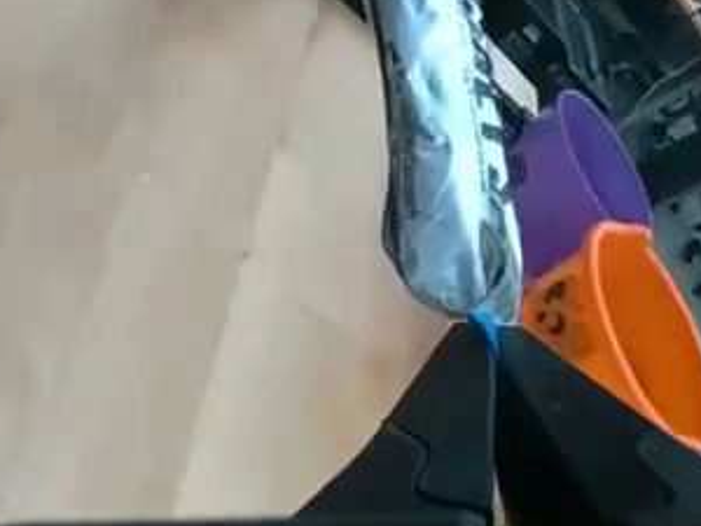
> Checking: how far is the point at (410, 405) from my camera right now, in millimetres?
78 millimetres
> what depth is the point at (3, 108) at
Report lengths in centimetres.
36.2 centimetres
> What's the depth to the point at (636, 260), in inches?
21.5 inches
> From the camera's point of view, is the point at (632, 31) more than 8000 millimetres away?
nope
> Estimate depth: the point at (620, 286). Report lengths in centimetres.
56.1 centimetres
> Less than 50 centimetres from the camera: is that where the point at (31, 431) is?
yep
